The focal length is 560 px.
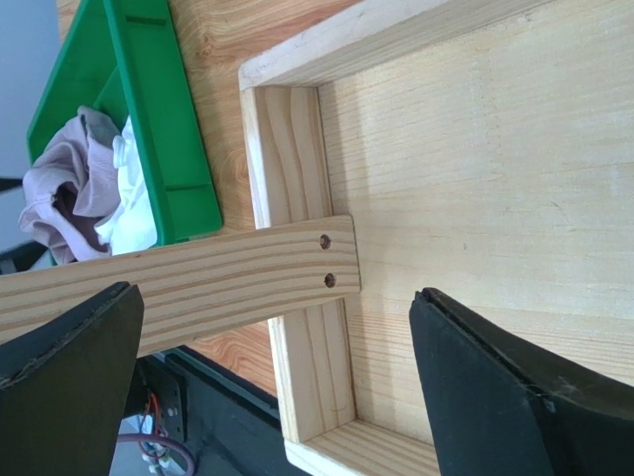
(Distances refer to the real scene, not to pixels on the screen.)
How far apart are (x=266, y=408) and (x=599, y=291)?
296 mm

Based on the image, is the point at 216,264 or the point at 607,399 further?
the point at 216,264

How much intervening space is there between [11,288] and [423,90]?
0.677ft

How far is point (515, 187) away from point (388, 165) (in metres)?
0.07

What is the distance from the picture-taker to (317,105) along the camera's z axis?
1.094ft

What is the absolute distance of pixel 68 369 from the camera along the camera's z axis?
9.7cm

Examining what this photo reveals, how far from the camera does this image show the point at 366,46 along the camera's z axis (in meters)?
0.25

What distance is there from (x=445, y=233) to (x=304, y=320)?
0.10 metres

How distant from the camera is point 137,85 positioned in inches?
16.78

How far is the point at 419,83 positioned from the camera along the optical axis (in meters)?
0.28

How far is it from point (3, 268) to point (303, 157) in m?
0.41

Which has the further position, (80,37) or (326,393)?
(80,37)

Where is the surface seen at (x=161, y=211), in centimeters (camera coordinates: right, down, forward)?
(-11.7, -2.0, 41.3)

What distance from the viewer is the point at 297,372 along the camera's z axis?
32.5 centimetres

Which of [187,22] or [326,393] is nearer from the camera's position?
[326,393]

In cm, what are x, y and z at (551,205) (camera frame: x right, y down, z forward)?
(9.6, -1.3, 23.7)

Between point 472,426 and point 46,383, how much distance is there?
0.241ft

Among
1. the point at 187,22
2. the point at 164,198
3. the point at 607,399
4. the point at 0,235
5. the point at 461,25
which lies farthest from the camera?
the point at 0,235

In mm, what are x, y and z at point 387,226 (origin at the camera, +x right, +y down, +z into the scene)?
(38, -6, 310)

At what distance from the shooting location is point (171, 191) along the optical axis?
0.43 metres

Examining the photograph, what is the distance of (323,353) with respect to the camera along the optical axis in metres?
0.34

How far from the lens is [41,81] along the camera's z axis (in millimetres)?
801

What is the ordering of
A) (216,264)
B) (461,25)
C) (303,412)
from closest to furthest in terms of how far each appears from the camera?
(461,25), (216,264), (303,412)
